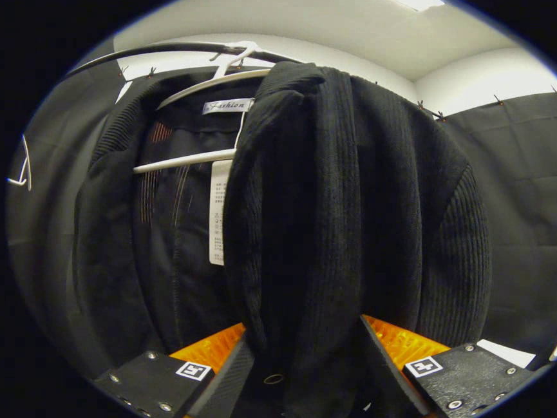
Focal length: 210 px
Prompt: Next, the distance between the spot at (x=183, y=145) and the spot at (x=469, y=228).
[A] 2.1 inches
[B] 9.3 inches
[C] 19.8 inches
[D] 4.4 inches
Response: [B] 9.3 inches

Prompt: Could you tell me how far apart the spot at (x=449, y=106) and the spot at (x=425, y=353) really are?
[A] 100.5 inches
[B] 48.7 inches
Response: [A] 100.5 inches

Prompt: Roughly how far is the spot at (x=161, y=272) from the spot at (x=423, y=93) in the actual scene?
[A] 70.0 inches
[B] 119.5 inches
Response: [B] 119.5 inches

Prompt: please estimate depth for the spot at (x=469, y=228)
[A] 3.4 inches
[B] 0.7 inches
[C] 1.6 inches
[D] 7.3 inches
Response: [A] 3.4 inches

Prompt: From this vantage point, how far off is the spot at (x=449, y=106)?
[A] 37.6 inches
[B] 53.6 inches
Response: [B] 53.6 inches

